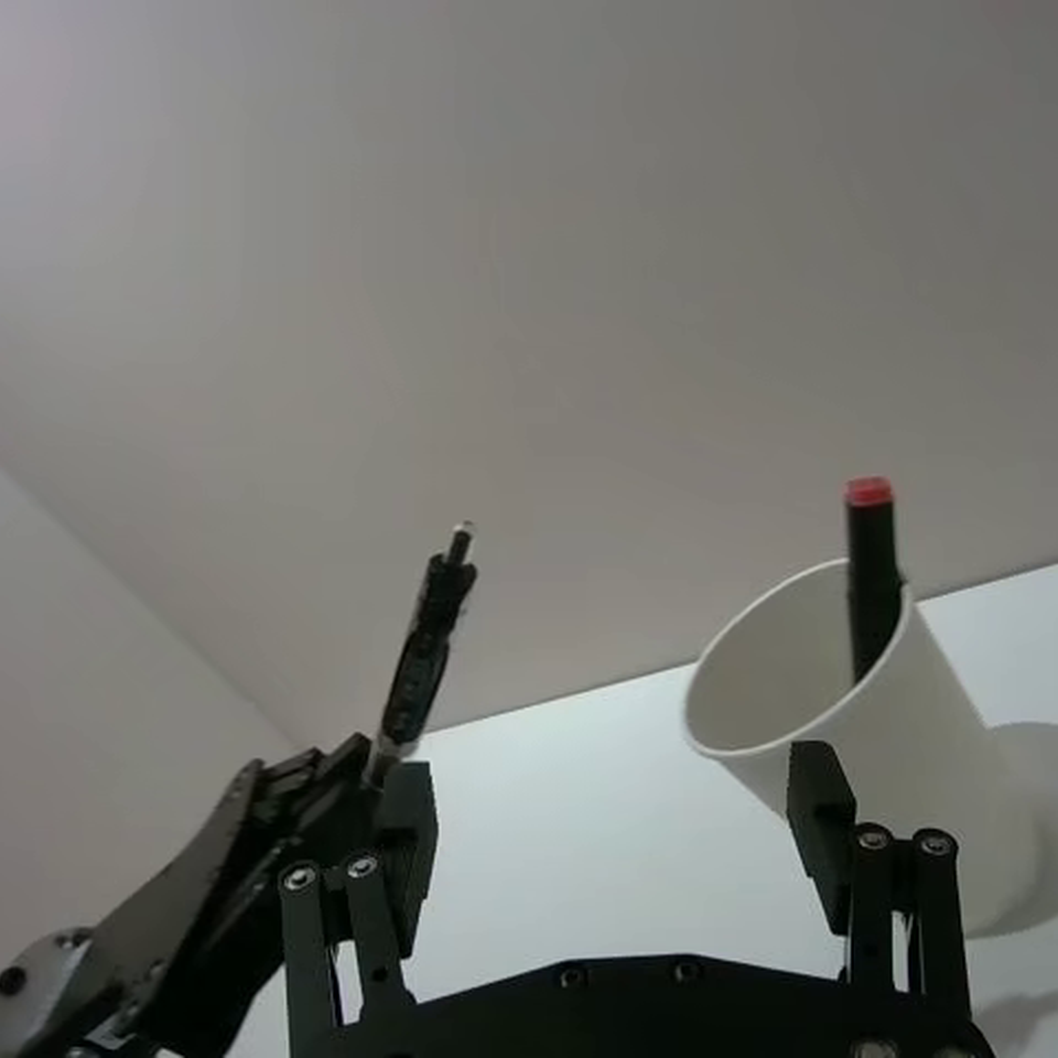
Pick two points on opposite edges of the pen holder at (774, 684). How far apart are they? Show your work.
Real size: about 12.2 cm
Opposite edges: (735, 617), (1037, 851)
Size in pixels = sqrt((1037 - 735)^2 + (851 - 617)^2) = 382 px
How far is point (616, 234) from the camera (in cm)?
38.7
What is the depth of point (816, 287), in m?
0.363
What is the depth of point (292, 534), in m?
0.664
